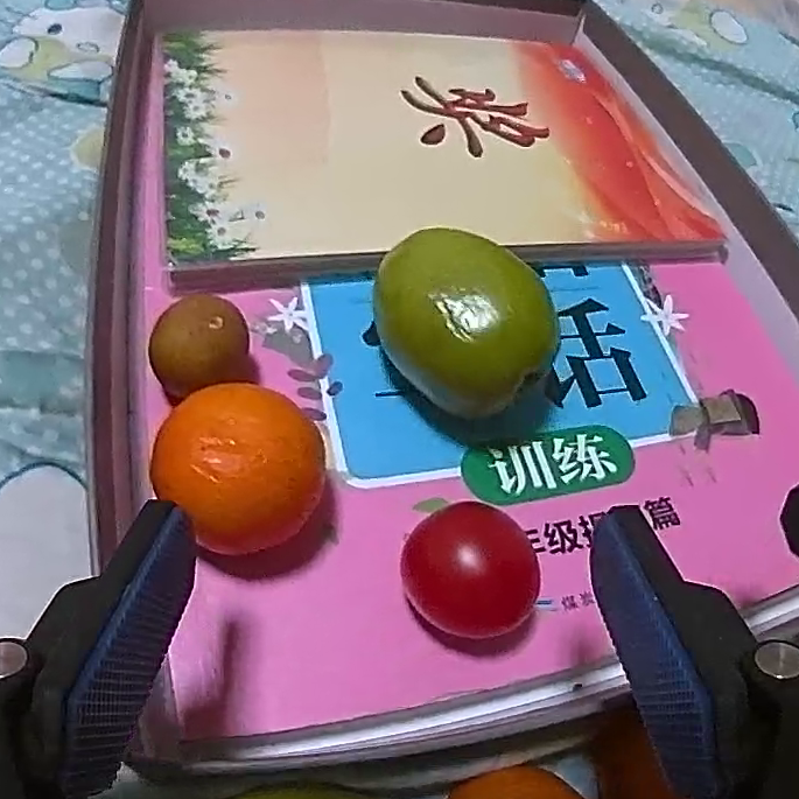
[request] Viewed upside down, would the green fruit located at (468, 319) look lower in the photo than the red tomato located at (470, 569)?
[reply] yes
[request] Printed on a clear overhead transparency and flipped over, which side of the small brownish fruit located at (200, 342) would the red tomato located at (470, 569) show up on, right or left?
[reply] left
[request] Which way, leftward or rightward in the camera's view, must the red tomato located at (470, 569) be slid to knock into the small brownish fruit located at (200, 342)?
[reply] leftward
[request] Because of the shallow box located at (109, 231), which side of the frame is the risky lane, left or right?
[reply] left
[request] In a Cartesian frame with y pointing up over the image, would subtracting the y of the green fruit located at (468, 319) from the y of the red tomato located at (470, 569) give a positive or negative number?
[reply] negative
